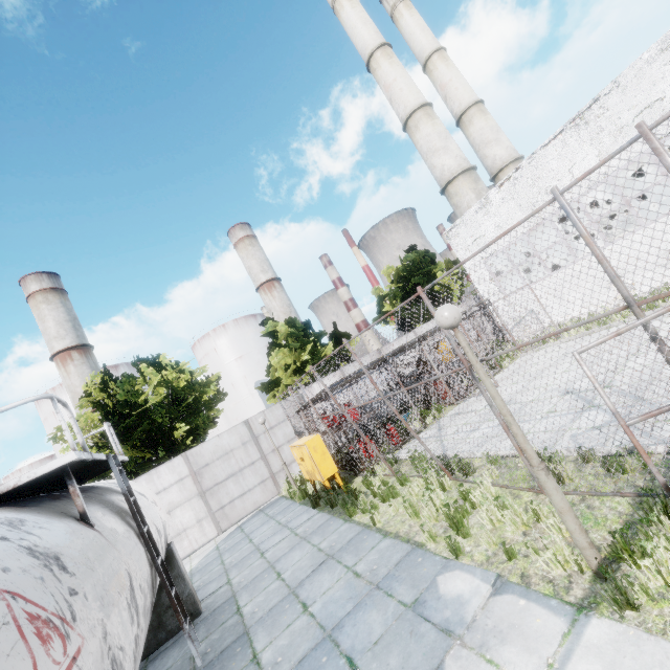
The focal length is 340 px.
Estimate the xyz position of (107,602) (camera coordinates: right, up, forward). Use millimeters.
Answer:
(-1969, -2313, 2896)

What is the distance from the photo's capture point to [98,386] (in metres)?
18.0

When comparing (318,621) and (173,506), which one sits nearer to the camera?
(318,621)

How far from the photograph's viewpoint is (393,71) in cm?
2614

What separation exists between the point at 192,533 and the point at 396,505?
10310mm

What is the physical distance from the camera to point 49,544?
2.86 m

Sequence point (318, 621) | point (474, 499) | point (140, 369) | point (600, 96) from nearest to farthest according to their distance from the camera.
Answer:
point (318, 621), point (474, 499), point (600, 96), point (140, 369)

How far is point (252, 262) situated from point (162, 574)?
2714 inches

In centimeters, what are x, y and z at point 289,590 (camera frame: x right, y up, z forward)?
(-94, -527, 690)

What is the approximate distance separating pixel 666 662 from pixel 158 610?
9.11m

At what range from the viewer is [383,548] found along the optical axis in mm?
6578

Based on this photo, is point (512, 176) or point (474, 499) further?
point (512, 176)

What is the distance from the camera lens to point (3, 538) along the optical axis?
2574mm

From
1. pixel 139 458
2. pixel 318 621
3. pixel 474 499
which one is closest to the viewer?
pixel 318 621

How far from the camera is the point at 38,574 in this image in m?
2.36

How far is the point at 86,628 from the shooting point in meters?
2.37

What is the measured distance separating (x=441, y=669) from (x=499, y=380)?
12.0m

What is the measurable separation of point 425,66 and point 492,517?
124 ft

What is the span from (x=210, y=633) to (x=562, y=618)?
22.3 feet

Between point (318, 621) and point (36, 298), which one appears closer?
point (318, 621)

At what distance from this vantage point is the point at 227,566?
33.0ft

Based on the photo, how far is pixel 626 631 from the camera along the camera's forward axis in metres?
3.10

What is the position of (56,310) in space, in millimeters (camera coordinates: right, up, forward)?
(-44920, 3961, 53938)
